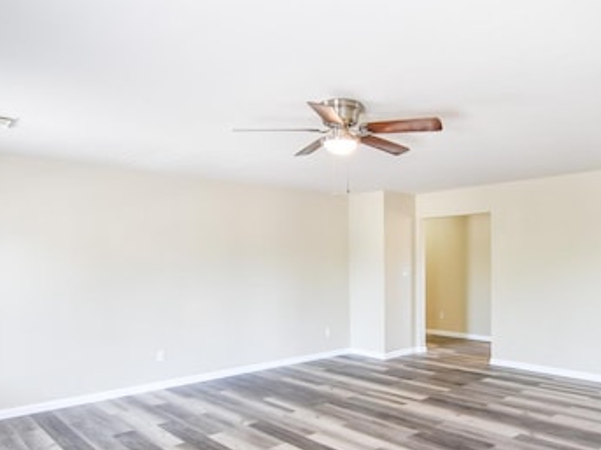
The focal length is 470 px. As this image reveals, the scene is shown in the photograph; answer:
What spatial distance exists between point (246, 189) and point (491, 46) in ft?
15.3

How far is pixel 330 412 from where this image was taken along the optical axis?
4572mm

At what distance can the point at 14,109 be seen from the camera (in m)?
3.77

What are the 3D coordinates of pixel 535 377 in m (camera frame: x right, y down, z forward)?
(3.04, 1.97, 5.47)

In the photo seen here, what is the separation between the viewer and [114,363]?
18.3 ft

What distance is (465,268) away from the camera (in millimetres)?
8944

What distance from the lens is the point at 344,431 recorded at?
4.00 meters

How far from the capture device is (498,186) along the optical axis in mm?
6468

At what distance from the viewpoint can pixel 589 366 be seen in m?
5.22

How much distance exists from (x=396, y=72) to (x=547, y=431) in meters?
3.27

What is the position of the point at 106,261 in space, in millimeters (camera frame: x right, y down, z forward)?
(-2109, 449, 5638)

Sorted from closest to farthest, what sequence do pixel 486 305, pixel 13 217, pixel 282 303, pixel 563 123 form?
pixel 563 123
pixel 13 217
pixel 282 303
pixel 486 305

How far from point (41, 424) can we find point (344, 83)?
425cm

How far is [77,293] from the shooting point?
5.46 metres

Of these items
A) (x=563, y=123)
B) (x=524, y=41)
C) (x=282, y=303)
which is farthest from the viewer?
(x=282, y=303)

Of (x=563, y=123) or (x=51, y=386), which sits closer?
(x=563, y=123)

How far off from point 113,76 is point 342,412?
3.46 m

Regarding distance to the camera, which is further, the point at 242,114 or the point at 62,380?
the point at 62,380

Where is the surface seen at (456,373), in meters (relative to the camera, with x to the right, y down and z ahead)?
(2.13, 2.03, 5.92)

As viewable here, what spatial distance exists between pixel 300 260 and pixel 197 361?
82.2 inches

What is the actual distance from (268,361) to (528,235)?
160 inches

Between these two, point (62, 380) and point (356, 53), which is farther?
point (62, 380)

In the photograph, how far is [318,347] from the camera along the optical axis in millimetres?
7256
